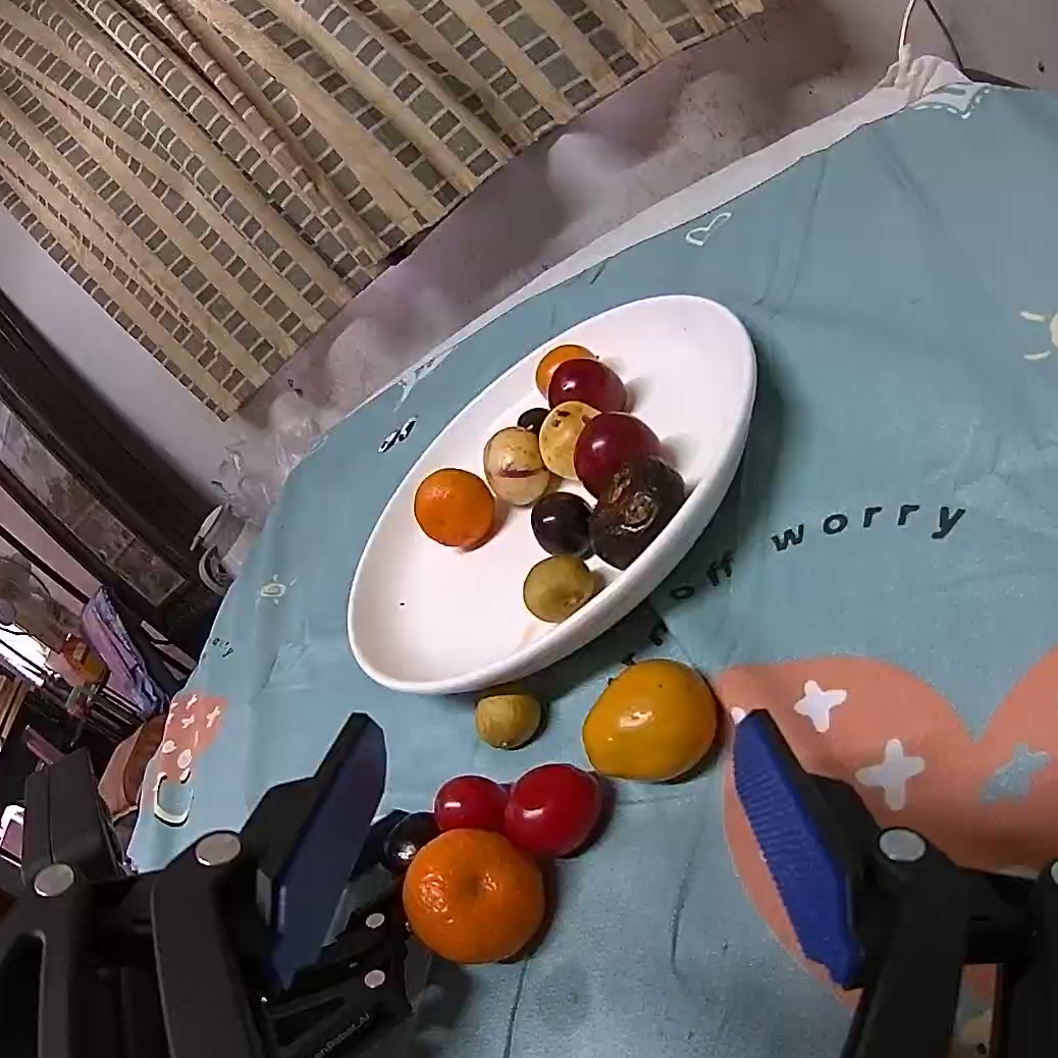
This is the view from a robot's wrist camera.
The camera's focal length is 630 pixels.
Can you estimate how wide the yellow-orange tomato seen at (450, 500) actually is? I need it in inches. About 1.7 in.
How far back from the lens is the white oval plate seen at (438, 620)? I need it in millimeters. About 331 mm.
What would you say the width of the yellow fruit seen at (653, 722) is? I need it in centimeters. About 4.1 cm.
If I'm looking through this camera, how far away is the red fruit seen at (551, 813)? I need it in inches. About 7.4 in.
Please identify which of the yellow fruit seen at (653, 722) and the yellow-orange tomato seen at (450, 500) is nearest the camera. The yellow fruit.
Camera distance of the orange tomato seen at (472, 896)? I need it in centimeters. About 16.7 cm.
